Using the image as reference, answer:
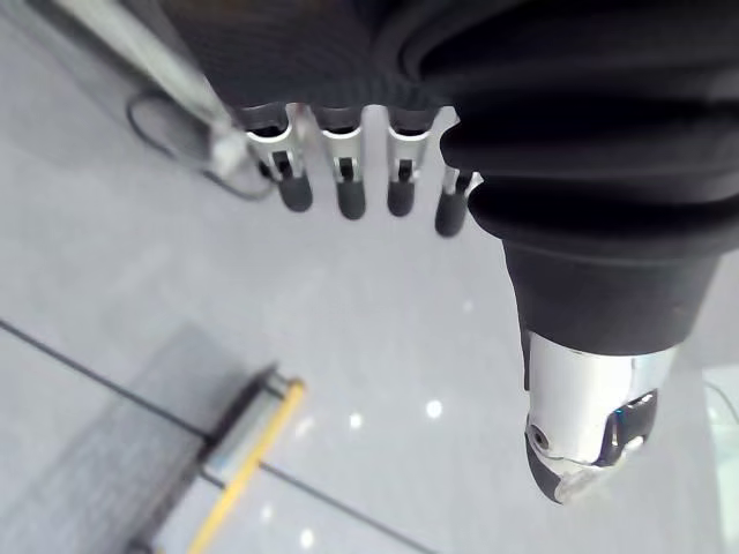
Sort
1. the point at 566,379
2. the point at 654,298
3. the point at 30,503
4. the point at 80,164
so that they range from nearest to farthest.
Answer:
1. the point at 654,298
2. the point at 566,379
3. the point at 30,503
4. the point at 80,164

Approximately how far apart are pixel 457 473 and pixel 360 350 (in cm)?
31.7

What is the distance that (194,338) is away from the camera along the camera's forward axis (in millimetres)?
501

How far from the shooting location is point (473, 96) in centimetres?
6.9

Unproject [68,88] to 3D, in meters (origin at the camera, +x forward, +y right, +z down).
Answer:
(0.517, -0.472, -0.304)

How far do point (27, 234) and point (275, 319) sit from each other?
1.089ft

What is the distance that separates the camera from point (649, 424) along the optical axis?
0.194m

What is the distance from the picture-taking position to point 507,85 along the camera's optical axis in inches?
2.33

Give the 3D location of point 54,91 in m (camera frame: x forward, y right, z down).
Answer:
(0.504, -0.482, -0.292)

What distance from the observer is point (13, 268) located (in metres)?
0.410

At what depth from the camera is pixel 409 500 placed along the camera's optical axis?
23.82 inches

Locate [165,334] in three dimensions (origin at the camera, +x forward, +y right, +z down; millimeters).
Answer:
(482, -297, 64)

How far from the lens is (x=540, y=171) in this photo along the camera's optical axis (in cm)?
6.4

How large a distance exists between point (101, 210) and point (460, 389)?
73.0 centimetres

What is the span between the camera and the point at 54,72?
0.512m

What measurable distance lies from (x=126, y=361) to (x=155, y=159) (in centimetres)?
32.7

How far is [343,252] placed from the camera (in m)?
0.726

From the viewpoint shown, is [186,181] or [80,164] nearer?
[80,164]

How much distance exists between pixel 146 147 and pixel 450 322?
2.283 ft

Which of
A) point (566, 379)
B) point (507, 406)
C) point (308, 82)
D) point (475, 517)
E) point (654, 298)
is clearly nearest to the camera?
point (308, 82)

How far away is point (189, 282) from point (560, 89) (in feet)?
1.862

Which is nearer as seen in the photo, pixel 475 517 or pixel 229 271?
pixel 229 271

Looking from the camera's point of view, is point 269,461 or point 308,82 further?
point 269,461
